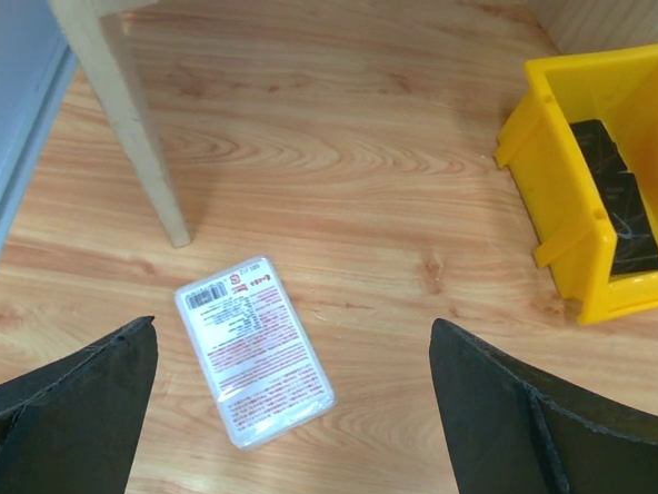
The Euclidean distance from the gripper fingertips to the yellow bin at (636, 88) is 0.378 m.
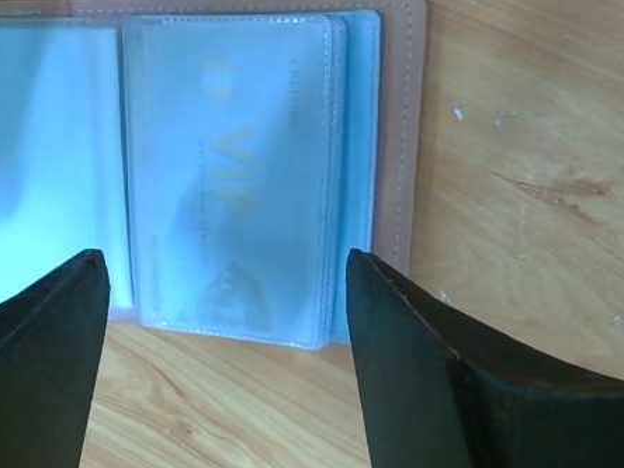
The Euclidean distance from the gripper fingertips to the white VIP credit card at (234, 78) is 0.054 m.
